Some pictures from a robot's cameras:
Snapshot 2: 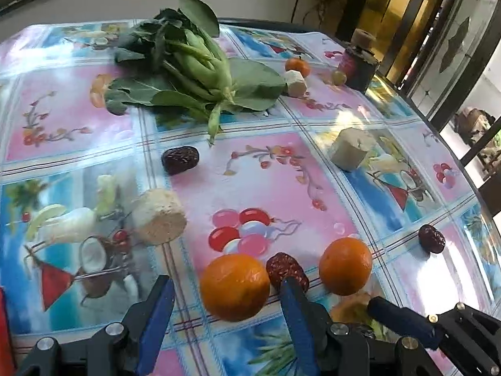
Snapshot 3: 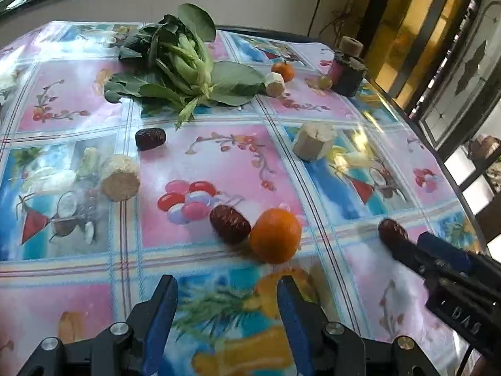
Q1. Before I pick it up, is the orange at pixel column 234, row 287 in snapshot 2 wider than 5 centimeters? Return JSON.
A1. {"answer": false}

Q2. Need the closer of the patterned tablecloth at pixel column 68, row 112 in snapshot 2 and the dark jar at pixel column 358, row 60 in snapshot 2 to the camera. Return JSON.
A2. {"answer": "patterned tablecloth"}

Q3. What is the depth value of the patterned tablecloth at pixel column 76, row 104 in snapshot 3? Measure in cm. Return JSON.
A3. {"answer_cm": 21.6}

